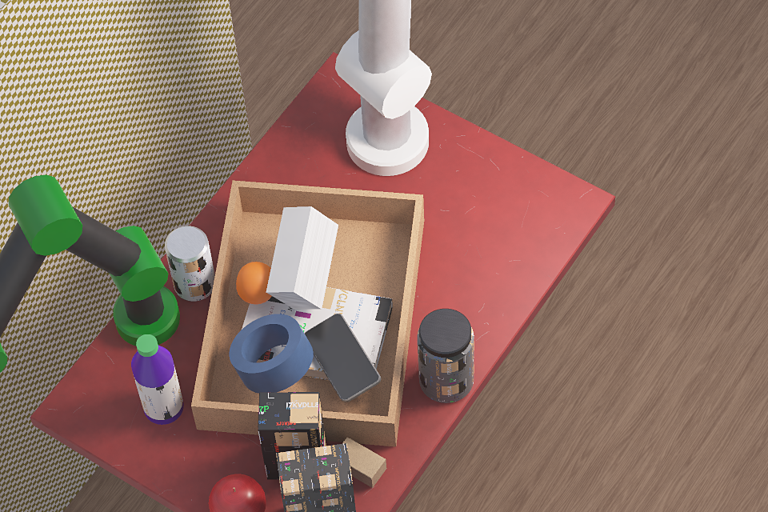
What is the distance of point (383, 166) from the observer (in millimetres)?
3361

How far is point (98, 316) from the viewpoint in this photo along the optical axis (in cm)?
376.6

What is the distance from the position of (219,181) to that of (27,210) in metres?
1.071

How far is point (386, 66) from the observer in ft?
10.458

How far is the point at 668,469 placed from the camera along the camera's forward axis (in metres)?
4.033

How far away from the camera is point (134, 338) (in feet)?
10.542

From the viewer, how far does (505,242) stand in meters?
3.314

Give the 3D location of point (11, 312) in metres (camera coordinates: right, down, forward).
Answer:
(-0.525, 0.079, 2.978)

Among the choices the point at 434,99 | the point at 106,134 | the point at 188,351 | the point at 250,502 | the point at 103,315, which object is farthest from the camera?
the point at 434,99

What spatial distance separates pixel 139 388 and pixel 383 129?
22.85 inches

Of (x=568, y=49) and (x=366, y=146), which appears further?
(x=568, y=49)

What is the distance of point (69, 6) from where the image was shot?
317.2cm

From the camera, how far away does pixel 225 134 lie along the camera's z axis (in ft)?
12.685

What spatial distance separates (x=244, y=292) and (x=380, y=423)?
303mm

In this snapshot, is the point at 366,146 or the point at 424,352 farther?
the point at 366,146

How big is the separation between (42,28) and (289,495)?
0.798m

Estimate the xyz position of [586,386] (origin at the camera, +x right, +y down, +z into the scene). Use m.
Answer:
(0.395, 0.256, 4.133)
